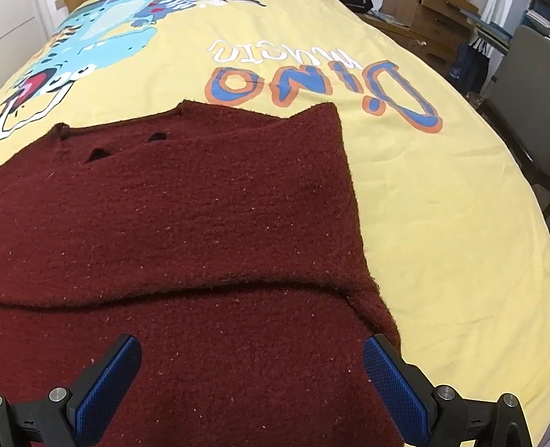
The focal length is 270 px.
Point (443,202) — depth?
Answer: 25.1 cm.
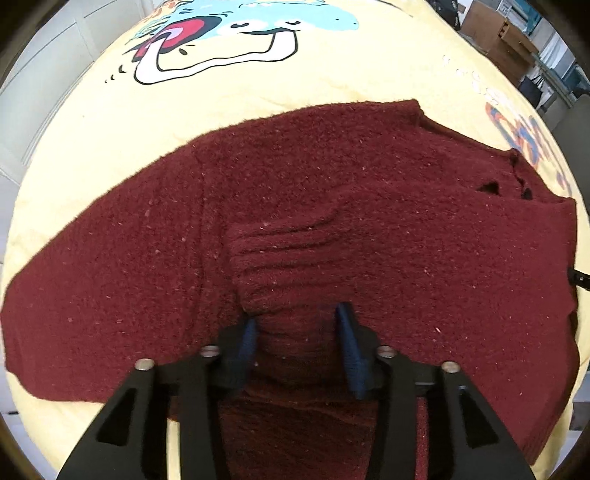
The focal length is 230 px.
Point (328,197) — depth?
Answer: 13.4 cm.
